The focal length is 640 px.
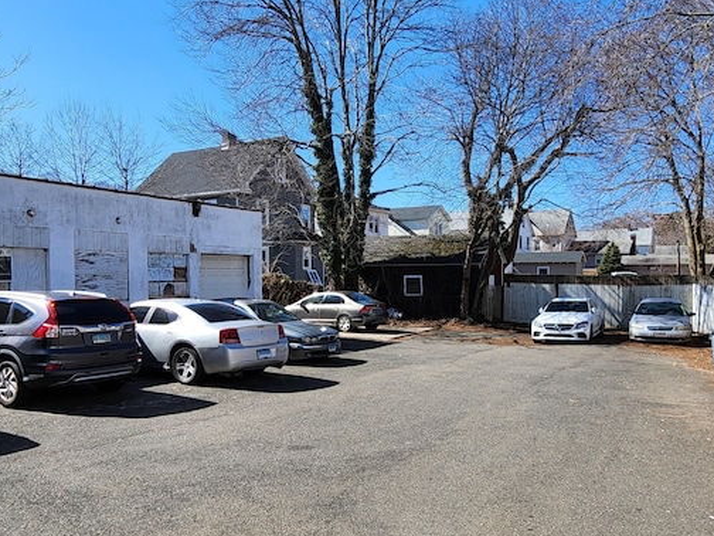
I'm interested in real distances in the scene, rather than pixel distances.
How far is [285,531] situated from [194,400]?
5727mm

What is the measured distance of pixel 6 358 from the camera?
9.46m

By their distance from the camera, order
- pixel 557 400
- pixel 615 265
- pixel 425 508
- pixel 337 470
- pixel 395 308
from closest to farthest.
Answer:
1. pixel 425 508
2. pixel 337 470
3. pixel 557 400
4. pixel 395 308
5. pixel 615 265

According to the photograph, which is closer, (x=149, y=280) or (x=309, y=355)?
(x=309, y=355)

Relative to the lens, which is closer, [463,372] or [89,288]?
[463,372]

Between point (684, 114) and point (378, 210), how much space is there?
40.7 m

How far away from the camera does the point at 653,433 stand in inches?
318

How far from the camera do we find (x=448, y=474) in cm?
619

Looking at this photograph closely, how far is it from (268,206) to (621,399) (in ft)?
75.7

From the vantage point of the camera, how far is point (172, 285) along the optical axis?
1930 cm

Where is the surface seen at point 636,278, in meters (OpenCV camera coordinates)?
(12.12, 0.46, 27.51)

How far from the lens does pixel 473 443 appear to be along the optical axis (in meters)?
7.47

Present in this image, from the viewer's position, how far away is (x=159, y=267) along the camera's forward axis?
1892cm

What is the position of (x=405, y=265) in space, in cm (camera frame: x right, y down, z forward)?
(241, -10, 3158)

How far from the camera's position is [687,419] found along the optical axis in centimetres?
906

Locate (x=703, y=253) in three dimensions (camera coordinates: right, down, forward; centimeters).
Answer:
(1402, -60, 2567)

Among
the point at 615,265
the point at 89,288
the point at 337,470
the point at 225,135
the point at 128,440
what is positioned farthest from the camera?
the point at 615,265

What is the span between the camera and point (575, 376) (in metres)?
13.3

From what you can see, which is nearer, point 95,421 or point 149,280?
point 95,421

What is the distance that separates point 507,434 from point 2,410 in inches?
276

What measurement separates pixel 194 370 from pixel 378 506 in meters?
6.82

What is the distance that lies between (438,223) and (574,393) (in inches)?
1816

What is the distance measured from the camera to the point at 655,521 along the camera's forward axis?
4.97 metres
